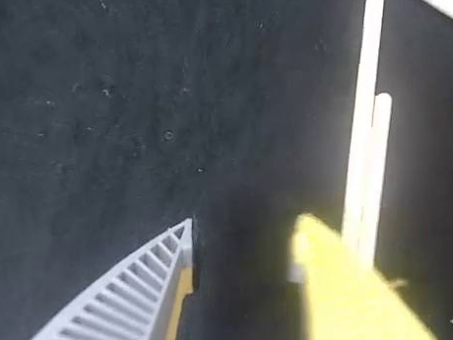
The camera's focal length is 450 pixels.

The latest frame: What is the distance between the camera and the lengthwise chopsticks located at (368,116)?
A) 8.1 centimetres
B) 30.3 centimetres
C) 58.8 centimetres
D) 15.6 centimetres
D) 15.6 centimetres
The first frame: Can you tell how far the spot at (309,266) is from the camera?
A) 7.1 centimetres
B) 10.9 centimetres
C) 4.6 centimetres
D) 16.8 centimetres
B) 10.9 centimetres
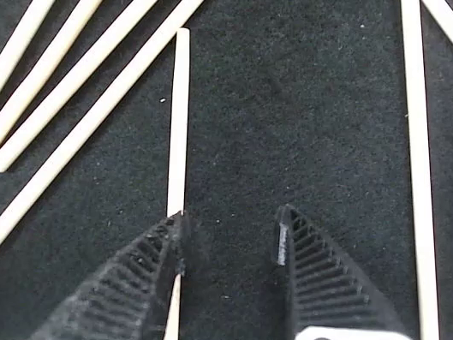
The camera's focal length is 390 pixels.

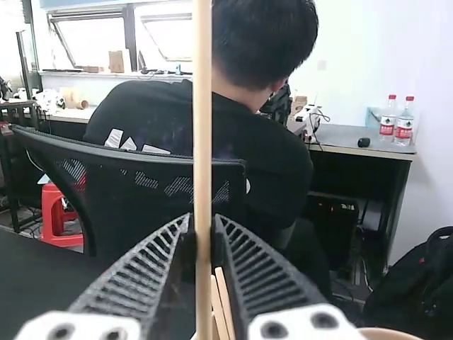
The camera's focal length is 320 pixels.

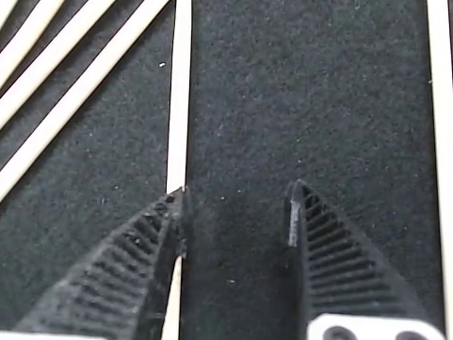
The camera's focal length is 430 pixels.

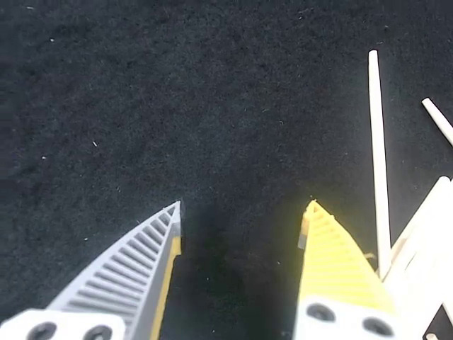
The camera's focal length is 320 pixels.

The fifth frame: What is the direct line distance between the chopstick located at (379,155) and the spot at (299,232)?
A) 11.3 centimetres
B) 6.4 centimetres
B) 6.4 centimetres
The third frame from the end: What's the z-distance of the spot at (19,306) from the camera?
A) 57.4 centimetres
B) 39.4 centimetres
B) 39.4 centimetres
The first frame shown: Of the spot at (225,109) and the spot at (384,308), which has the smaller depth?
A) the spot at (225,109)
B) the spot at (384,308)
B) the spot at (384,308)
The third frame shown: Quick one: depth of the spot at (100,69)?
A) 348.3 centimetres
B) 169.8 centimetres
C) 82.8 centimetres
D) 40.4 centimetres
B) 169.8 centimetres
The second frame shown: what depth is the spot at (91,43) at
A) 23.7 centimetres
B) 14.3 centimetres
B) 14.3 centimetres
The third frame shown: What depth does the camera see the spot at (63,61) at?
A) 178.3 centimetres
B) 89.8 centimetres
A) 178.3 centimetres
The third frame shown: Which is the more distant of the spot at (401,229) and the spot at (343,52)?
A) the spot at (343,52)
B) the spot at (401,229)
A) the spot at (343,52)
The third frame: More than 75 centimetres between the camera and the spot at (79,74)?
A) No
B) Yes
B) Yes
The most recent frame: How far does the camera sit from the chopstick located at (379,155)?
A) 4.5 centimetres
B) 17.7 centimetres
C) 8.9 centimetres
B) 17.7 centimetres
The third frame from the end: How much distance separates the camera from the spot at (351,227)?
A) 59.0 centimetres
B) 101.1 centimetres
B) 101.1 centimetres
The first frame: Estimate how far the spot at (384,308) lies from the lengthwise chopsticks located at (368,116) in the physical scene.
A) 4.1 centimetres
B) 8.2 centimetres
B) 8.2 centimetres
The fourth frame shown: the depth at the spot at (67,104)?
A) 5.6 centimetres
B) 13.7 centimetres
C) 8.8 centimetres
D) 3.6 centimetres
B) 13.7 centimetres
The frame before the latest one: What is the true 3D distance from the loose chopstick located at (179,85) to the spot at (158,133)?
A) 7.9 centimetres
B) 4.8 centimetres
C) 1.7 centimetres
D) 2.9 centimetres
C) 1.7 centimetres
